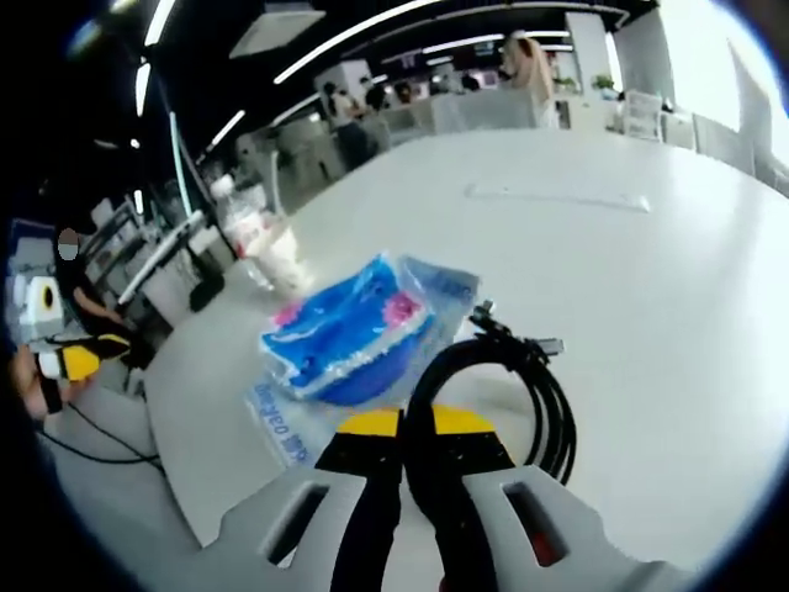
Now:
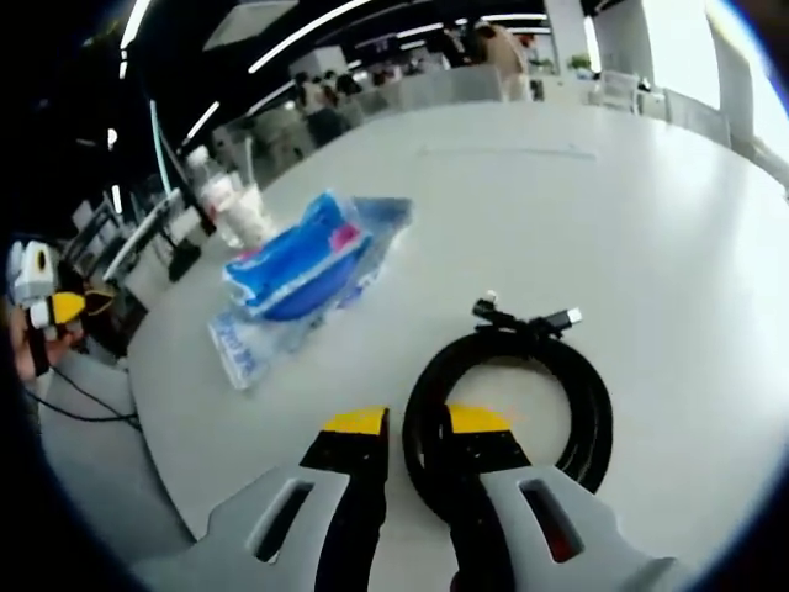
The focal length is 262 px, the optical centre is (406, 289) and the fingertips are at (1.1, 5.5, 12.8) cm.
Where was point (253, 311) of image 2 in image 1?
[299, 392]
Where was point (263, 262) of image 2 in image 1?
[307, 335]
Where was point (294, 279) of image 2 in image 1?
[346, 358]
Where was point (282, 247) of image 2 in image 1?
[330, 319]
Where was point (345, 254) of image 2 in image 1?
[405, 336]
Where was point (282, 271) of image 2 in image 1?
[331, 346]
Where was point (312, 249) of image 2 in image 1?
[364, 322]
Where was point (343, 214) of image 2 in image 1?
[399, 283]
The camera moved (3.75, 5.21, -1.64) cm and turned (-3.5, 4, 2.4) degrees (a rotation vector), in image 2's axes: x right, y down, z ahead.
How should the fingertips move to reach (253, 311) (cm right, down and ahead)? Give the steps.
Same point in image 1: (299, 392)
Lens distortion: too large to triangulate
Depth ~ 19.1 cm
Right of the camera ~ -12.8 cm
Down from the camera ~ 1.9 cm
From the fingertips = (right, down, depth) - fingertips = (-12.8, 1.9, 19.1) - (1.1, 5.5, 12.8) = (-13.9, -3.6, 6.3) cm
Between the fingers? no
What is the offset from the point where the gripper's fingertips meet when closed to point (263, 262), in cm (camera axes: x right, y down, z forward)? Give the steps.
Same point in image 1: (307, 335)
Lens distortion: too large to triangulate
Depth ~ 20.6 cm
Right of the camera ~ -12.7 cm
Down from the camera ~ -2.4 cm
From the fingertips = (right, down, depth) - fingertips = (-12.7, -2.4, 20.6) - (1.1, 5.5, 12.8) = (-13.8, -7.9, 7.8) cm
Between the fingers? no
